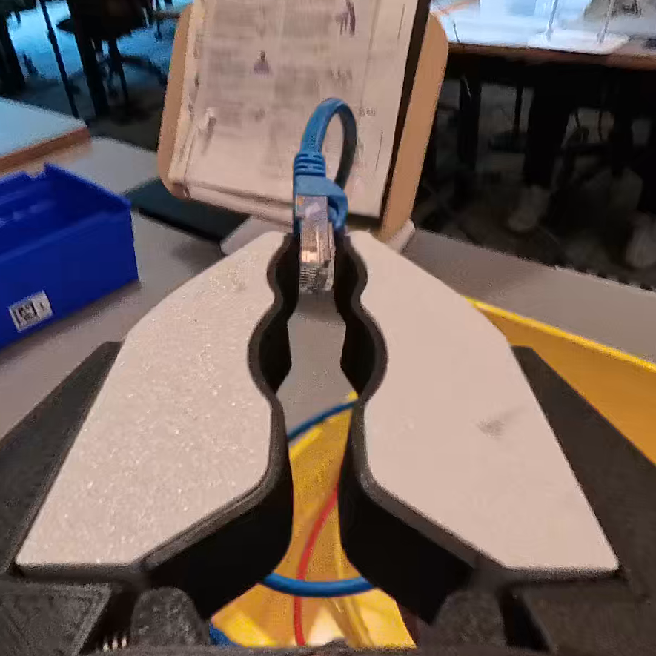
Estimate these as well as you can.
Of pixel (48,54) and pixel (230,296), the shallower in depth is pixel (230,296).
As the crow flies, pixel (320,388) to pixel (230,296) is 46.4 centimetres.
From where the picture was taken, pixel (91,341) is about 64.2 centimetres away.
